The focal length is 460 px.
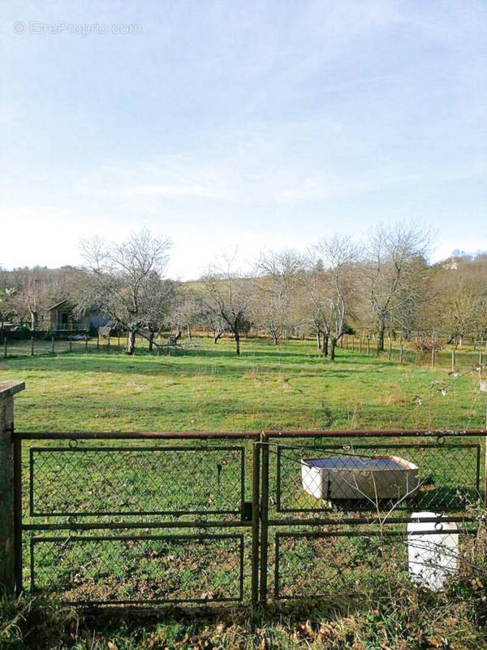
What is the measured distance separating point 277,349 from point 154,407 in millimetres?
17105

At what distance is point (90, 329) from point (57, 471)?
117 feet

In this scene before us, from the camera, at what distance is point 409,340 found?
29234 mm

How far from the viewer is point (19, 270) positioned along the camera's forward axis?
57.7 metres

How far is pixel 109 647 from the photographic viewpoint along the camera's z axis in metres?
2.52

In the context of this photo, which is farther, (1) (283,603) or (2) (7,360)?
(2) (7,360)

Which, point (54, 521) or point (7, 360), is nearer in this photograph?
point (54, 521)

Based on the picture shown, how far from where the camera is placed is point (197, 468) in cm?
588

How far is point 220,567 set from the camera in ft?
11.8

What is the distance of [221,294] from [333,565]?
24152 millimetres

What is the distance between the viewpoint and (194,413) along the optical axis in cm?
908

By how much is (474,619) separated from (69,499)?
3.89 metres

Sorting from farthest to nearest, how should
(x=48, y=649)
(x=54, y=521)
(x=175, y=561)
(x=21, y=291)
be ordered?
(x=21, y=291)
(x=54, y=521)
(x=175, y=561)
(x=48, y=649)

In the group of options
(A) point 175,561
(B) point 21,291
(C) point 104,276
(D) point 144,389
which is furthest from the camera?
(B) point 21,291

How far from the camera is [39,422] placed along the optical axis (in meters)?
8.00

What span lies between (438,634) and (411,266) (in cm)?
2964

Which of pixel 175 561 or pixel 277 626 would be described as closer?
pixel 277 626

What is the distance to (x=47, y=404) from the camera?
9445 millimetres

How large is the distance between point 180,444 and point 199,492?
1.60 m

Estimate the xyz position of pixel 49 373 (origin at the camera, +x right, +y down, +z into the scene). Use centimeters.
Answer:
(-613, 153, 1442)

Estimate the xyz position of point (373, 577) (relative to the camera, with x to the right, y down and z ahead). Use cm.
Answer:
(85, 164, 297)

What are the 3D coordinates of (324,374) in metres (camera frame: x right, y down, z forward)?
(2.76, 1.68, 15.55)

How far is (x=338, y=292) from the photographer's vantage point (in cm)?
2480
